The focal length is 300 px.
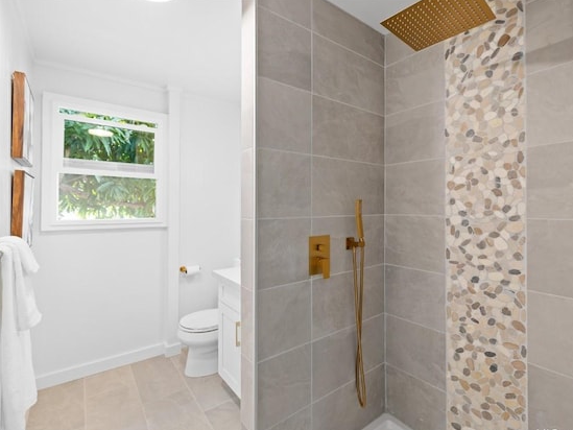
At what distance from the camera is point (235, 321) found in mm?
1973

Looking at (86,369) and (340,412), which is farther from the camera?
(86,369)

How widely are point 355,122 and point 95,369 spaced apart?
2724mm

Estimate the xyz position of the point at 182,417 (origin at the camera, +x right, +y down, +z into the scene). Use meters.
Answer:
(-0.67, 1.31, 1.92)

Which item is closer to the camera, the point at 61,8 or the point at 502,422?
the point at 502,422

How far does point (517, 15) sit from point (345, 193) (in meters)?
1.00

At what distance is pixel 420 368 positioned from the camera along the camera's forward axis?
1.58 meters

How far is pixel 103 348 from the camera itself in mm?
2479

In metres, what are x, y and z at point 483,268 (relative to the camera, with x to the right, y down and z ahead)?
(0.88, 0.24, 1.33)

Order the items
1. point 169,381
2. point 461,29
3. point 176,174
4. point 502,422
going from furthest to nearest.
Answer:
point 176,174, point 169,381, point 502,422, point 461,29

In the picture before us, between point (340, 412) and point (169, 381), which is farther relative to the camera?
point (169, 381)

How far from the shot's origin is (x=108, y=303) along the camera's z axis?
2.50 meters

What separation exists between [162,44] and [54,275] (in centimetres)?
187

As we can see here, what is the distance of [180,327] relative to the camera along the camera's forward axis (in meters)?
2.42

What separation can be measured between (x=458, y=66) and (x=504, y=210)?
0.71 metres

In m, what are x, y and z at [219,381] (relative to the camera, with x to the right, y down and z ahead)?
(-0.52, 1.29, 2.31)

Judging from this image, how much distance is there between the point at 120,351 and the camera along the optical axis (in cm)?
254

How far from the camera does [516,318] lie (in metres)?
1.23

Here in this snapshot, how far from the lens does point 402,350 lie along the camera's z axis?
166 cm

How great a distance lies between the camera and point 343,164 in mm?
1523

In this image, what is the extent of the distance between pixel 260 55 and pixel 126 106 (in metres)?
1.86

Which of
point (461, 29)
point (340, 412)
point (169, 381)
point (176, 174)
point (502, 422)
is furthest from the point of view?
point (176, 174)

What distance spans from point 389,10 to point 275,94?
838 millimetres
